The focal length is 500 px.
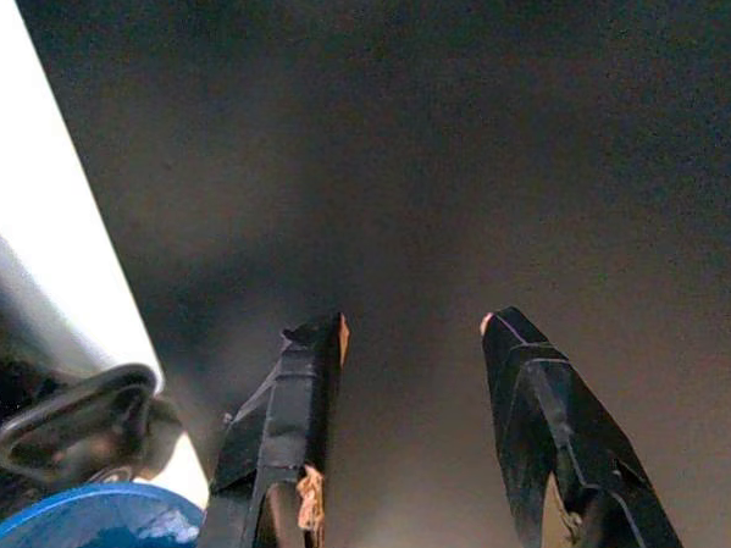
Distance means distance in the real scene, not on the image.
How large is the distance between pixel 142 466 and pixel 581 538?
3.131ft

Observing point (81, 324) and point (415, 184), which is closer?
point (415, 184)

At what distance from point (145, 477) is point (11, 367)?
0.31 meters

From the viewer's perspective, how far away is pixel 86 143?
308 mm

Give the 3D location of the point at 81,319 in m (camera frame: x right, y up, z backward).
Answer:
(-0.450, -0.071, -0.776)

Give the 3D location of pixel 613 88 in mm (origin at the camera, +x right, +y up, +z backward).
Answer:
(99, 74, -195)

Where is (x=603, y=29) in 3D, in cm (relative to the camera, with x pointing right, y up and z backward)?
(8.9, 9.1, -18.2)

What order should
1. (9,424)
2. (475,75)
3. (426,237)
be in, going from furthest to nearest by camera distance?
(9,424) > (426,237) > (475,75)

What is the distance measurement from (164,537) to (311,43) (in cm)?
64.9

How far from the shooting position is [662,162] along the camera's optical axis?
209 millimetres

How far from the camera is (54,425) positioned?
72.1 centimetres

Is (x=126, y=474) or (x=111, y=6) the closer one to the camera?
(x=111, y=6)

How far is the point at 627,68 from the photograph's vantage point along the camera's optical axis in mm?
189

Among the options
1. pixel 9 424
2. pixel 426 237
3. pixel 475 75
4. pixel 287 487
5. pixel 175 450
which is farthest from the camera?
pixel 175 450

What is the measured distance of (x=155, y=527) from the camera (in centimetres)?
62.6

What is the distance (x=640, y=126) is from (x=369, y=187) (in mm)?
127

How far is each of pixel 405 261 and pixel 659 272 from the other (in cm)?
13.0

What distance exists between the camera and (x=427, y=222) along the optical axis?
0.869 feet

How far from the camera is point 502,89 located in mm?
208

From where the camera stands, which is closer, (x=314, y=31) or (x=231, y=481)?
(x=231, y=481)

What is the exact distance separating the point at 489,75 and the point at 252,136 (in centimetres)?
12.7

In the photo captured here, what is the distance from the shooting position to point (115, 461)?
81.8 centimetres

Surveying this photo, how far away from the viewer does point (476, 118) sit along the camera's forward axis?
220mm
